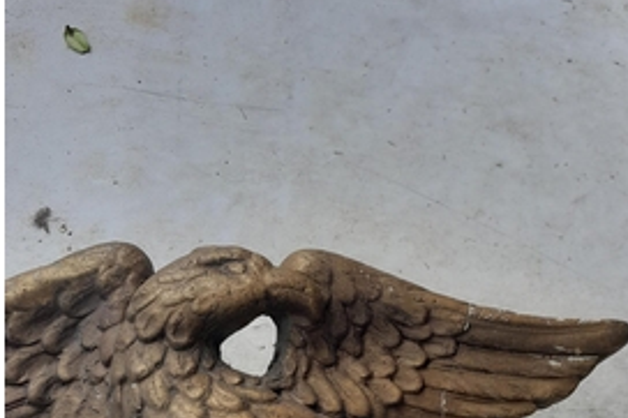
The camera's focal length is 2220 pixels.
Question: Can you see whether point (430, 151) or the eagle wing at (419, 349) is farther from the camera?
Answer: Between the eagle wing at (419, 349) and point (430, 151), the one that lies farther from the camera is point (430, 151).

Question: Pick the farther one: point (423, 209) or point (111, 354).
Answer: Seen from the camera, of point (423, 209) and point (111, 354) the further one is point (423, 209).

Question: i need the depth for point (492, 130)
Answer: In this image, the depth of point (492, 130) is roughly 76.8 centimeters.

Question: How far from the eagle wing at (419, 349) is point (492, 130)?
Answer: Between point (492, 130) and the eagle wing at (419, 349), the distance is 15.2 centimeters.

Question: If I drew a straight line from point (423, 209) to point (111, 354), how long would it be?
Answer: The Euclidean distance from point (423, 209) to point (111, 354) measures 16.6 centimeters.

